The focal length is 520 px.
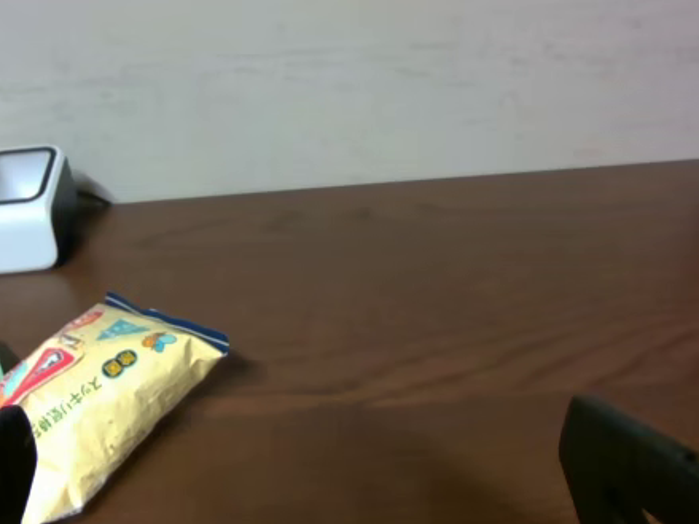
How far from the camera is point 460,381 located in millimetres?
328

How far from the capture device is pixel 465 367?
33.9 centimetres

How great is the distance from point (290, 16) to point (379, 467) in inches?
16.63

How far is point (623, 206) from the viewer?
1.747 feet

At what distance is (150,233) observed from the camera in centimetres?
50.6

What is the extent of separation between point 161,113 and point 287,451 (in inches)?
15.62

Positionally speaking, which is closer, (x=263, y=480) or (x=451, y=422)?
(x=263, y=480)

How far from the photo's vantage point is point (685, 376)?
33.2 centimetres

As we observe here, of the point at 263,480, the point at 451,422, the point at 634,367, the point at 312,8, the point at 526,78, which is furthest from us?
the point at 526,78

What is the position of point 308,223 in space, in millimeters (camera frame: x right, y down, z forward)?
(-42, -38, 514)

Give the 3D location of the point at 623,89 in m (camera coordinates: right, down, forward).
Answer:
(0.289, -0.183, 0.584)

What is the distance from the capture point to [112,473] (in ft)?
0.88

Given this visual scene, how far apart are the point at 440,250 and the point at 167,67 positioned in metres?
0.33

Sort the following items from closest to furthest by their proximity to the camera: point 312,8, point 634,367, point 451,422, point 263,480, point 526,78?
point 263,480, point 451,422, point 634,367, point 312,8, point 526,78

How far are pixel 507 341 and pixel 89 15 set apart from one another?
1.562ft

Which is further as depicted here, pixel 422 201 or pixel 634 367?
pixel 422 201

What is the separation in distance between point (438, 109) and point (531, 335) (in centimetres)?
29.5

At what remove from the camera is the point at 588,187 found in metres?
0.57

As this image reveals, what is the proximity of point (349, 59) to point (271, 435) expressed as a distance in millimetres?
390

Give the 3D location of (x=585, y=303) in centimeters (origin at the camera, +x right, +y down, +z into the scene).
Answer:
(16.9, 3.0, 39.5)

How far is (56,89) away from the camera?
50.3 centimetres

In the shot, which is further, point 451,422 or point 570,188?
point 570,188

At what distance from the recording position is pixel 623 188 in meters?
0.57
